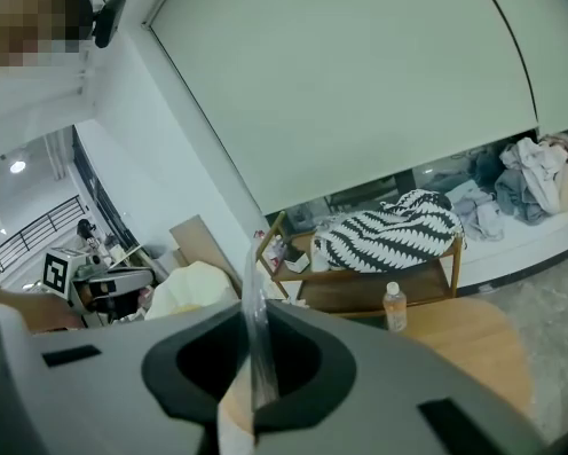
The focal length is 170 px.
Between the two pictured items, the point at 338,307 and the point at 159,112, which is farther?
the point at 159,112

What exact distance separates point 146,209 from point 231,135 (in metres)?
1.389

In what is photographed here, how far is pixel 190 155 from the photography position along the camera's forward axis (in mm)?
904

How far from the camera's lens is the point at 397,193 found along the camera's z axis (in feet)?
4.297

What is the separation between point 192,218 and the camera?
1250 millimetres

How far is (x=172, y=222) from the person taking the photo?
1441 millimetres

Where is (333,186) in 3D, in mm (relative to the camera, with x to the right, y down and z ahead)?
(280, -226, 945)

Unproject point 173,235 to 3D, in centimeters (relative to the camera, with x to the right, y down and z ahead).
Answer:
(-111.4, 9.5, 153.6)

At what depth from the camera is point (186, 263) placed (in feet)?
5.660

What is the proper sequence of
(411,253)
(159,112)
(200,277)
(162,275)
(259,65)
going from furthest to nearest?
(162,275)
(200,277)
(159,112)
(259,65)
(411,253)

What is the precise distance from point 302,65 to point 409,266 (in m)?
0.921

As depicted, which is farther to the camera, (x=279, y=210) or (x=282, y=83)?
(x=279, y=210)

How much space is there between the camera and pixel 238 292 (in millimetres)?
1458

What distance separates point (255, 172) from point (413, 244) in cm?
93.0

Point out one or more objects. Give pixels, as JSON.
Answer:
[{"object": "bandages", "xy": [258, 353]}]

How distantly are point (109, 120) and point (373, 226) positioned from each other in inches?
92.41

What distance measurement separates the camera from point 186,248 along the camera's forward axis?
5.070ft

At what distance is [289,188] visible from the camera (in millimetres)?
1055
